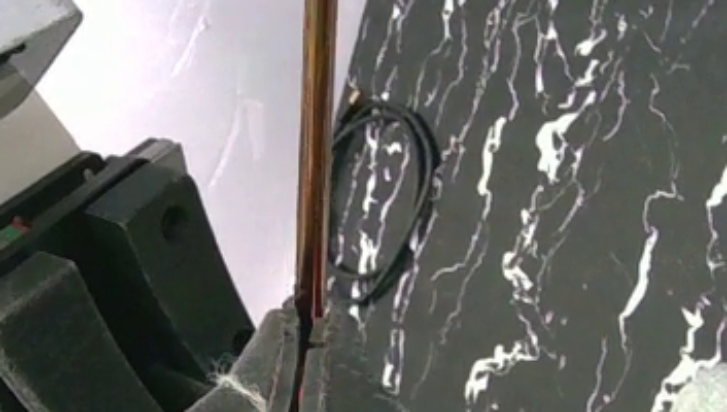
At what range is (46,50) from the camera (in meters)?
0.158

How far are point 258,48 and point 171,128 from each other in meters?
0.098

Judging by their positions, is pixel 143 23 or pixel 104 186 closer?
pixel 104 186

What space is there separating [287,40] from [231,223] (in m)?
0.157

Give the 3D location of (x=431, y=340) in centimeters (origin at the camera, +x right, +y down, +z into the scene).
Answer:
(4.5, 9.0, 59.2)

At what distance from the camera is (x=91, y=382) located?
6.67 inches

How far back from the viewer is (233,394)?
0.104 m

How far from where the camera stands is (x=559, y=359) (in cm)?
49.9

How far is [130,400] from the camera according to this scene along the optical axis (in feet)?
0.579

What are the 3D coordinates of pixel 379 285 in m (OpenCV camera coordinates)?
(0.012, 0.057, 0.637)

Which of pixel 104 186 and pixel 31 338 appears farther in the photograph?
pixel 104 186

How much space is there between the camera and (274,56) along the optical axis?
73.5 cm

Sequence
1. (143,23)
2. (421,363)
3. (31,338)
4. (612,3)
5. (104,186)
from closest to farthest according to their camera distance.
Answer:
(31,338)
(104,186)
(612,3)
(421,363)
(143,23)

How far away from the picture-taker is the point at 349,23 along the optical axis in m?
0.763

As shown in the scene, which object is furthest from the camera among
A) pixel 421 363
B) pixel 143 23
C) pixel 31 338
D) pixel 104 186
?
pixel 143 23

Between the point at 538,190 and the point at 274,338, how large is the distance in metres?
0.434

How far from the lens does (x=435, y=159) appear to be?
2.015 ft

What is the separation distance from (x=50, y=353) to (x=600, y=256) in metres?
0.379

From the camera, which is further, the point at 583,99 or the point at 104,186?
the point at 583,99

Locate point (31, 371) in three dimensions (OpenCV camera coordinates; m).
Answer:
(-0.060, 0.030, 0.160)

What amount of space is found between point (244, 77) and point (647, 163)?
1.166ft

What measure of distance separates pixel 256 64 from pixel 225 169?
0.292 feet

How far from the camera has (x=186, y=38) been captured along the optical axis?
692 mm
